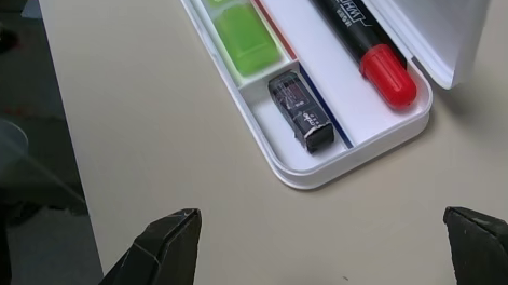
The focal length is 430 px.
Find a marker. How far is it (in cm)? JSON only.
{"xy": [362, 35], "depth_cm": 21.5}
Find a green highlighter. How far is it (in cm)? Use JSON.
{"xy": [247, 40], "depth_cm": 22.9}
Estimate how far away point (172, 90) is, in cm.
24.0
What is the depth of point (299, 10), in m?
0.244
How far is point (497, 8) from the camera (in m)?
0.231
